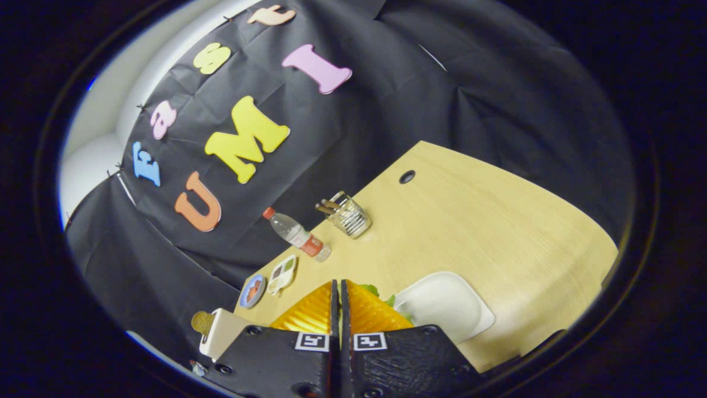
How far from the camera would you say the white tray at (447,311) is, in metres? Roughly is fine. About 0.20 m.
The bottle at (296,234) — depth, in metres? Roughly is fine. Roughly 0.49 m from the viewpoint.
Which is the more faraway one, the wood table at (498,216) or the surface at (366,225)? The surface at (366,225), by depth.
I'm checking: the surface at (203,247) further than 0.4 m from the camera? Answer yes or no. yes
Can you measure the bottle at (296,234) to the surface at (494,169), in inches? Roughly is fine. roughly 20 in
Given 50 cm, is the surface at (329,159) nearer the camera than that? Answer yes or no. no
